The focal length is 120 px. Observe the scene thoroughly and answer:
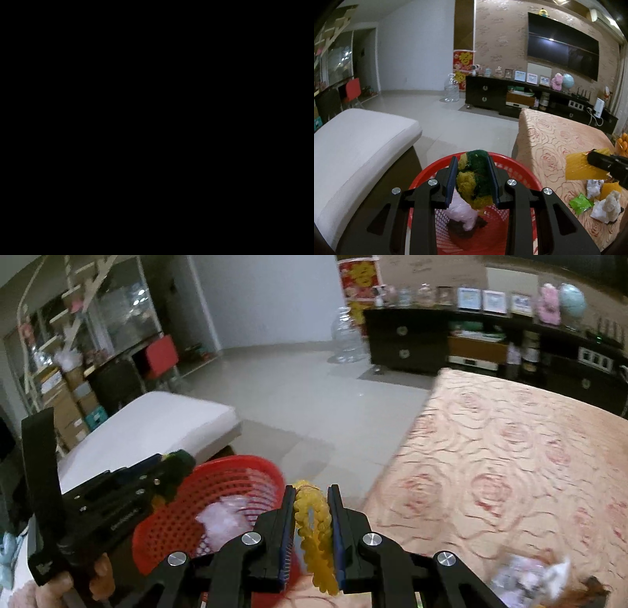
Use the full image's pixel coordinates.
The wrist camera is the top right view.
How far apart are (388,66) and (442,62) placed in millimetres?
1595

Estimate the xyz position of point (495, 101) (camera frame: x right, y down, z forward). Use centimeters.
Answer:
(29.0, -34.9, 139.9)

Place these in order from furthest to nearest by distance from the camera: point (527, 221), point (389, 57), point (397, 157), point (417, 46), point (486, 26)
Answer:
point (389, 57), point (417, 46), point (486, 26), point (397, 157), point (527, 221)

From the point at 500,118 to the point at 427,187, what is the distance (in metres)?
1.360

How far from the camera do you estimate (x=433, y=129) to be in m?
1.166

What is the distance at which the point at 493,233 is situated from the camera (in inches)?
8.19

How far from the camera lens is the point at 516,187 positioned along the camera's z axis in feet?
0.231

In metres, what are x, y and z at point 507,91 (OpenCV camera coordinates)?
(0.419, -0.458, 1.313)

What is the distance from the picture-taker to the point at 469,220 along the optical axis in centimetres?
19.5

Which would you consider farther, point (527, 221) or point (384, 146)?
point (384, 146)

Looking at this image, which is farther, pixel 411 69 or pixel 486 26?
pixel 411 69

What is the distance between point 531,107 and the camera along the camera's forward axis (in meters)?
1.402

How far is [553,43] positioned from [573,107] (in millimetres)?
862

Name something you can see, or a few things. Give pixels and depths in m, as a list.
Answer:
- green-yellow sponge (474, 182): 0.101 m
- red basket (518, 167): 0.203 m

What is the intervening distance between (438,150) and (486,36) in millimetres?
1648

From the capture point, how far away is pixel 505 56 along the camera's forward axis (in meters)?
1.439

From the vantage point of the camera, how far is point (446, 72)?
184.2 centimetres

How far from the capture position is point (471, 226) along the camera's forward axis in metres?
0.189
